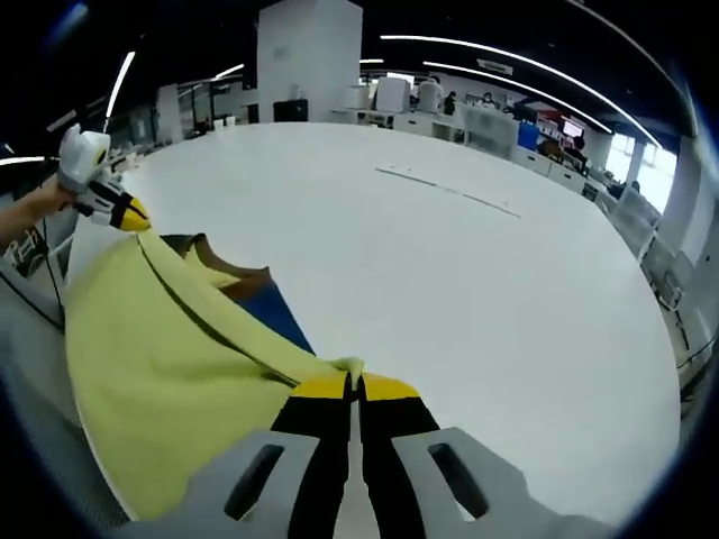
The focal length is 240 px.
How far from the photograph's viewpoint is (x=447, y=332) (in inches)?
6.42

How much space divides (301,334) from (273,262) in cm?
8.9

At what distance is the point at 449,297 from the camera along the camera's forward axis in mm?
192

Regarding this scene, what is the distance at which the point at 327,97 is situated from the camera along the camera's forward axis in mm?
2238

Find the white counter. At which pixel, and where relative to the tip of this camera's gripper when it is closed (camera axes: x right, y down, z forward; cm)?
(483, 292), offset (10.6, -3.4, 6.8)

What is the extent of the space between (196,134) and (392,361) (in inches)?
66.62

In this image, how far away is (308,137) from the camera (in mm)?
699

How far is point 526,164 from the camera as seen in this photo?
1504 millimetres

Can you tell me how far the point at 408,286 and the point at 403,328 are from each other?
4.4cm

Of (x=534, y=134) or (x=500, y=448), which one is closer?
(x=500, y=448)

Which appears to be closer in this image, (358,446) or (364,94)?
(358,446)

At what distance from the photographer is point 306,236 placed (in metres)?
0.251

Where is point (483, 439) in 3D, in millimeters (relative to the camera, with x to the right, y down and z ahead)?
(77, 103, 100)

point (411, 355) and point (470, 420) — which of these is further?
point (411, 355)

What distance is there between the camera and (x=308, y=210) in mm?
297

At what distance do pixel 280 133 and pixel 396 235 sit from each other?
2.723ft

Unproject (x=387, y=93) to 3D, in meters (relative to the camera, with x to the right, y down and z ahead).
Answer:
(0.303, -1.734, 1.864)

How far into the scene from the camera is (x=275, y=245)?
23.7 centimetres
